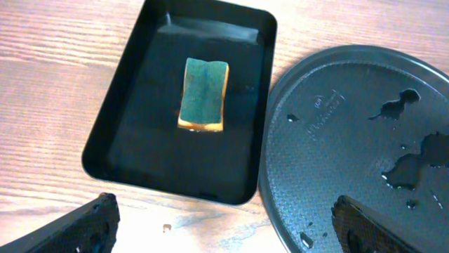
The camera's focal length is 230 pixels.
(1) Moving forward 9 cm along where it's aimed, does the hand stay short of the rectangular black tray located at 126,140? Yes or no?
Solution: yes
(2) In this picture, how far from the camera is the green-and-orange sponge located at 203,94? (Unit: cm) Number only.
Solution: 28.5
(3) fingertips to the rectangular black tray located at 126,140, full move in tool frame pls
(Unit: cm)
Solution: 12.5 to the left, 6.9 down, 17.7 forward
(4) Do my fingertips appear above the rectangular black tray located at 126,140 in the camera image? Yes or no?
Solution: no
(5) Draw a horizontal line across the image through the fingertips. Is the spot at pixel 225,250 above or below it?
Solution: below
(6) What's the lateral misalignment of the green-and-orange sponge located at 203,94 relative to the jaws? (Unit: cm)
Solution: 2.8 to the left
